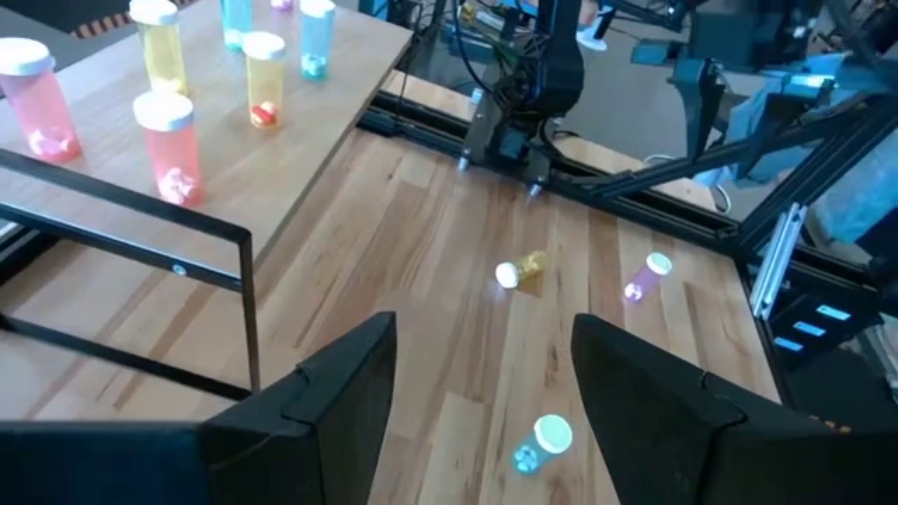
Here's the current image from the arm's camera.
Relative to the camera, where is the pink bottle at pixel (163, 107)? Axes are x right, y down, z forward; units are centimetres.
-14.6, -7.6, 22.8
